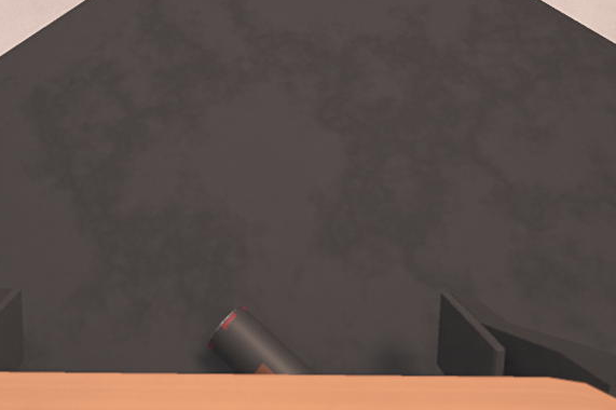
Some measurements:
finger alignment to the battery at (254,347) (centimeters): 0.6 to the right / 0.8 down
